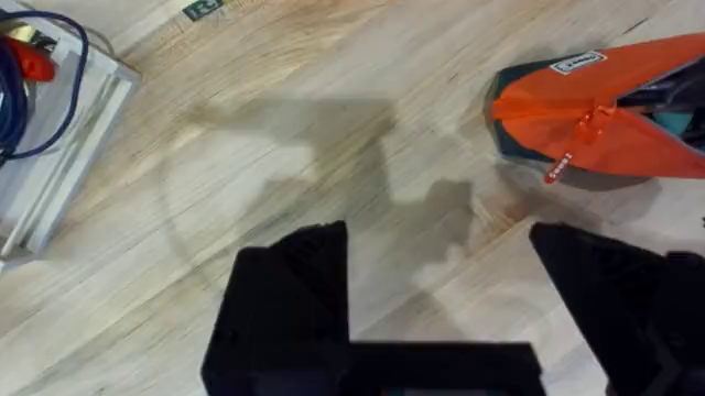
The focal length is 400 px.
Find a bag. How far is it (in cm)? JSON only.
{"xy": [598, 110], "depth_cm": 27.3}
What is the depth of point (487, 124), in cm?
36.4
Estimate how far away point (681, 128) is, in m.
0.35
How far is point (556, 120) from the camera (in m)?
0.29
